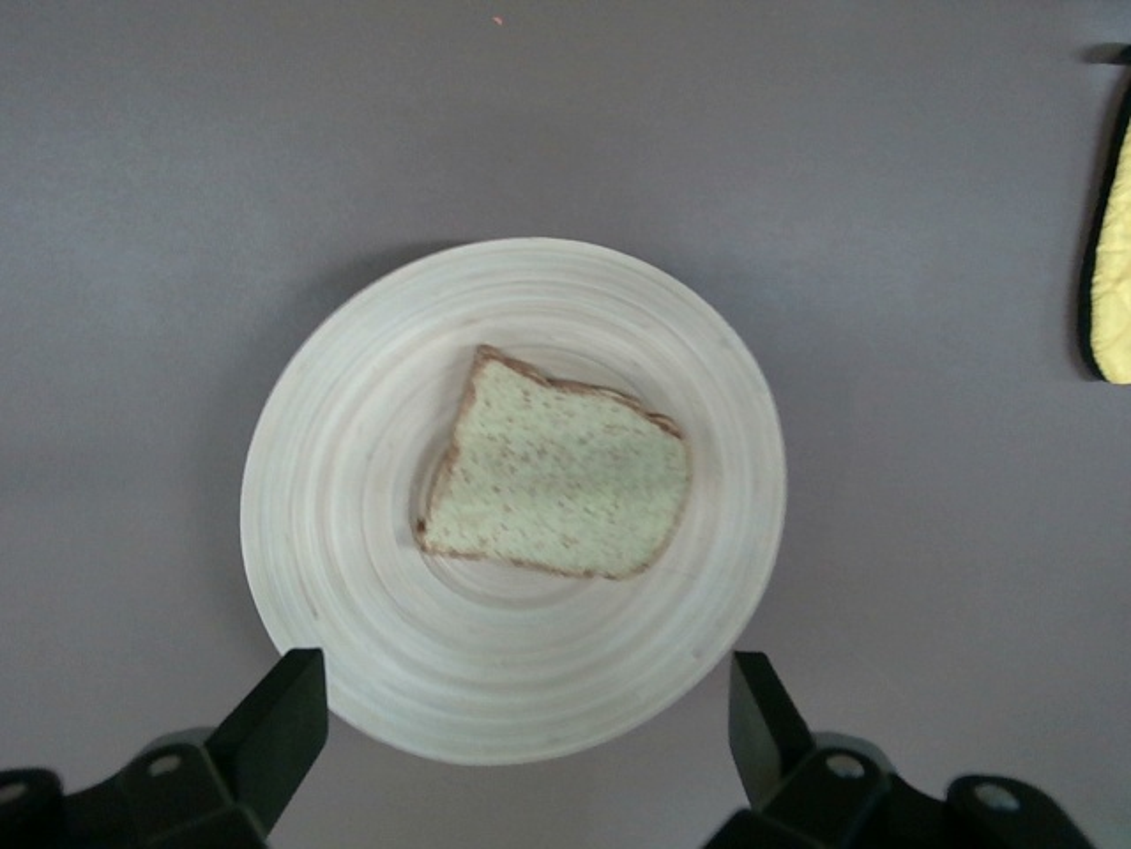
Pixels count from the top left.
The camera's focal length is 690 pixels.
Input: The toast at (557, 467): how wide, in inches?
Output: 5.6 in
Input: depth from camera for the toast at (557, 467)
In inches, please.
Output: 14.9 in
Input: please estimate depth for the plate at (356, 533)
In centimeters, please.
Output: 37.0 cm
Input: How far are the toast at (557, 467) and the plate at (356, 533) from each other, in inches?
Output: 4.5 in
